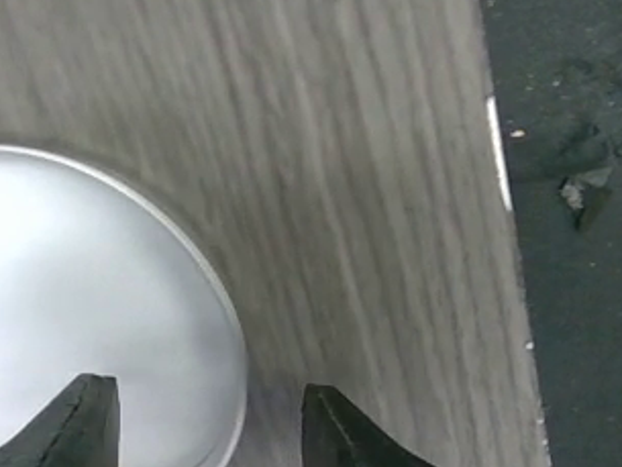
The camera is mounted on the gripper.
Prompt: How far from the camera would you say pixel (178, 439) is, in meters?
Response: It's roughly 0.158 m from the lens.

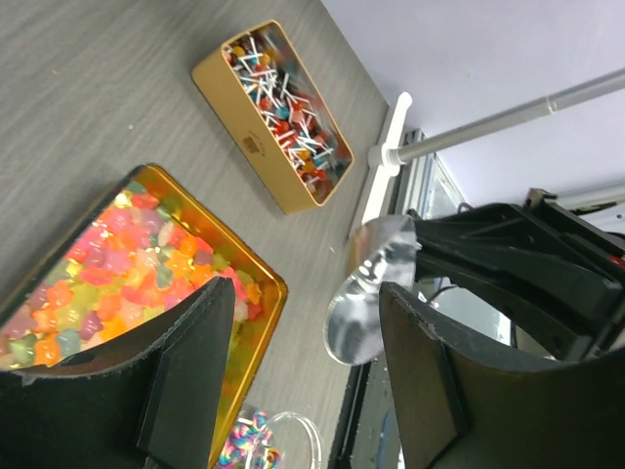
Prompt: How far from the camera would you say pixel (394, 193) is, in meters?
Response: It's roughly 0.695 m from the lens.

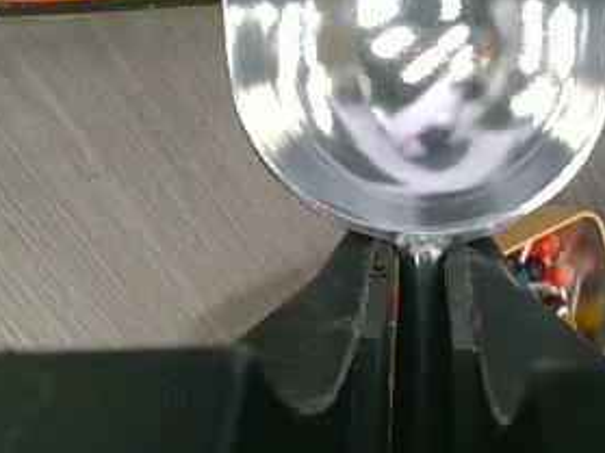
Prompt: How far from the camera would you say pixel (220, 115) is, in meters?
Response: It's roughly 0.360 m from the lens.

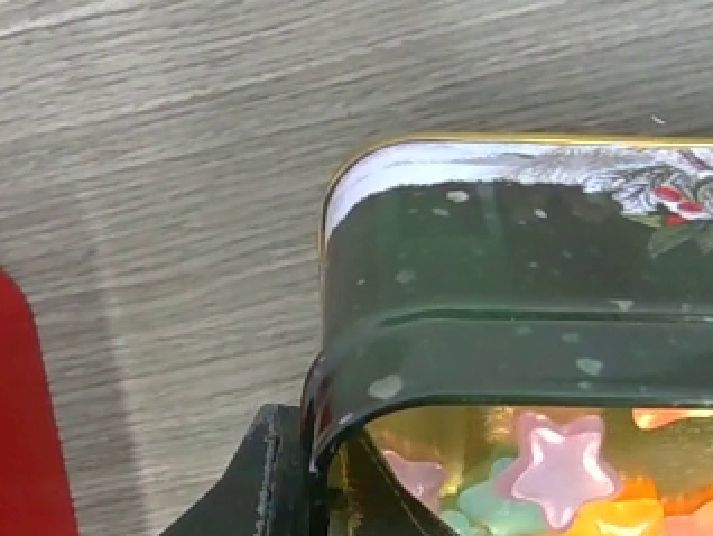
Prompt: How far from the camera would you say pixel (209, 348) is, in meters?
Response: It's roughly 0.212 m from the lens.

